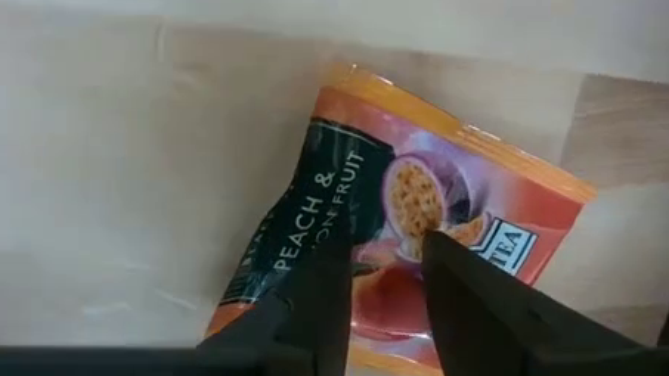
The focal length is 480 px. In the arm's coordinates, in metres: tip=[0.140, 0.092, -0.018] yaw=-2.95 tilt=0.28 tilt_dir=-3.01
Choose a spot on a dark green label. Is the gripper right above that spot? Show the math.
Dark green label: at (327, 208)
Going straight down, the gripper lands at: (387, 247)
Error right in the picture ≈ -0.014 m
Error up in the picture ≈ 0.013 m
Picture right, in the arm's axes = (cos(yaw), sin(yaw)) = (cos(-2.95), sin(-2.95)) = (-0.982, -0.190)
Picture up, in the arm's axes = (-sin(yaw), cos(yaw)) = (0.190, -0.982)
Move = error right · picture right + error up · picture up = -0.014 · (-0.982, -0.190) + 0.013 · (0.190, -0.982) = (0.016, -0.010) m
New position = tip + move = (0.140, 0.092) + (0.016, -0.010) = (0.156, 0.082) m
Length of the move = √(0.016² + (-0.010)²) = 0.019 m
Lined up (within 0.02 m)? 0.019 < 0.02, so yes
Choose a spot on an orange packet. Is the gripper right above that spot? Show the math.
Orange packet: at (405, 174)
Going straight down, the gripper lands at: (387, 247)
Error right in the picture ≈ 0.003 m
Error up in the picture ≈ 0.019 m
Picture right, in the arm's axes = (cos(yaw), sin(yaw)) = (cos(-2.95), sin(-2.95)) = (-0.982, -0.190)
Picture up, in the arm's axes = (-sin(yaw), cos(yaw)) = (0.190, -0.982)
Move = error right · picture right + error up · picture up = 0.003 · (-0.982, -0.190) + 0.019 · (0.190, -0.982) = (0.001, -0.019) m
New position = tip + move = (0.140, 0.092) + (0.001, -0.019) = (0.141, 0.073) m
Length of the move = √(0.001² + (-0.019)²) = 0.019 m
Lined up (within 0.02 m)? 0.019 < 0.02, so yes
